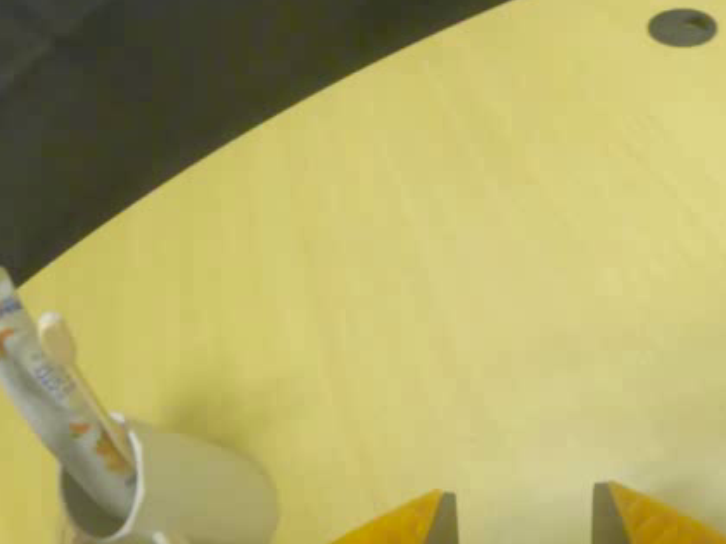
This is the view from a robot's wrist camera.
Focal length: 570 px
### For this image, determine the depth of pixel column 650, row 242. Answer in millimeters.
263

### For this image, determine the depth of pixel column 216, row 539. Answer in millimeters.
240

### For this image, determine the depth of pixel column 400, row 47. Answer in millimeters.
528

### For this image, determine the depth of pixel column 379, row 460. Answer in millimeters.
268

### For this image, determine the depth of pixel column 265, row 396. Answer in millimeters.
325

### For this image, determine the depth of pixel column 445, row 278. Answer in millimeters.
312

